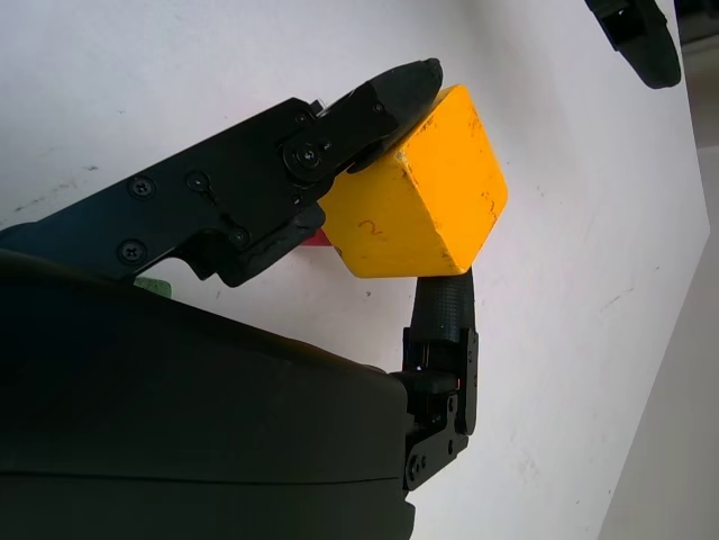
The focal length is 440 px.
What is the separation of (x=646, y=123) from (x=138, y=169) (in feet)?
2.051

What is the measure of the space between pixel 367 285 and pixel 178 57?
15.5 centimetres

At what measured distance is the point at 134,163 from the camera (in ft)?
0.602

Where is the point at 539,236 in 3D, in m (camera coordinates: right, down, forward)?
(0.159, -0.032, 0.411)

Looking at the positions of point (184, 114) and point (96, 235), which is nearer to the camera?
point (96, 235)

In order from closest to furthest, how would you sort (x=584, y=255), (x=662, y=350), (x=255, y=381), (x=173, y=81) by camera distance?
(x=255, y=381)
(x=173, y=81)
(x=584, y=255)
(x=662, y=350)

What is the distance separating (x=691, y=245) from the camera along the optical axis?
76.3 centimetres

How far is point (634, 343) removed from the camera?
605 millimetres

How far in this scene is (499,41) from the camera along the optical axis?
352 millimetres

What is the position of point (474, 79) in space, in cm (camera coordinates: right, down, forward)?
(8.0, -14.5, 33.2)

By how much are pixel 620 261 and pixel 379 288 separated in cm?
41.0

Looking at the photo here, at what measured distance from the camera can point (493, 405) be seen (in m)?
0.382

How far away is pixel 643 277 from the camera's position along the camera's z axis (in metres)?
0.607

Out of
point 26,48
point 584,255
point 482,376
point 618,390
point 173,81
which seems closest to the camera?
point 26,48

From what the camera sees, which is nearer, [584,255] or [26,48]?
[26,48]

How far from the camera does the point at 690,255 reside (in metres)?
0.762

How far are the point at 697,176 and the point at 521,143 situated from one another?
575mm

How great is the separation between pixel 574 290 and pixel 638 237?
195mm

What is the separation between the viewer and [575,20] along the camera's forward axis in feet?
1.434

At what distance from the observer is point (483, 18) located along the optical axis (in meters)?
0.336

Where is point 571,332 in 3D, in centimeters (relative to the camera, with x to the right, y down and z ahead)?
(21.6, 6.6, 47.1)

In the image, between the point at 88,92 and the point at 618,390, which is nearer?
the point at 88,92

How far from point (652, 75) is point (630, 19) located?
0.140ft
